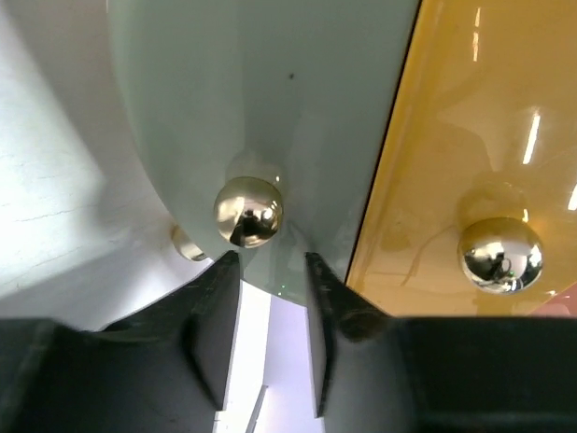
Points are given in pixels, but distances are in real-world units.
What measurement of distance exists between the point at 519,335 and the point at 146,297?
17.4 cm

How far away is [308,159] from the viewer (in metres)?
0.111

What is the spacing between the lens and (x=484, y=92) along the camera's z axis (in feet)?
0.278

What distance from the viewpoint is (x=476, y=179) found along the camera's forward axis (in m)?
0.100

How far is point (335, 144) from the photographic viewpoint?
0.346 ft

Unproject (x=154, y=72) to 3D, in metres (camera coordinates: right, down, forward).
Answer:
(-0.037, -0.040, 0.101)

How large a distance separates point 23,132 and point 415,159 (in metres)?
0.106

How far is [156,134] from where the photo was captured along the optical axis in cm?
11.7

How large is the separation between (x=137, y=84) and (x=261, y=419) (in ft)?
2.338

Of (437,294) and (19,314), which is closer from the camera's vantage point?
(19,314)

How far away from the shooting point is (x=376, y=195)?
0.373 feet

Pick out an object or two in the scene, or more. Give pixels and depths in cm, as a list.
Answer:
- shiny gold ball knob (247, 212): 11.6 cm

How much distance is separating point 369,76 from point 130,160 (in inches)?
4.08

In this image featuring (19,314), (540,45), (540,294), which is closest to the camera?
(540,45)

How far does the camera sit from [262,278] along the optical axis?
0.159 m

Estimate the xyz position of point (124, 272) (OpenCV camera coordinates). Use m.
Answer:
(-0.070, 0.024, 0.156)

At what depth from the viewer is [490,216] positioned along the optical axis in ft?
0.351

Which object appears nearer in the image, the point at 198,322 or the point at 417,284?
the point at 198,322
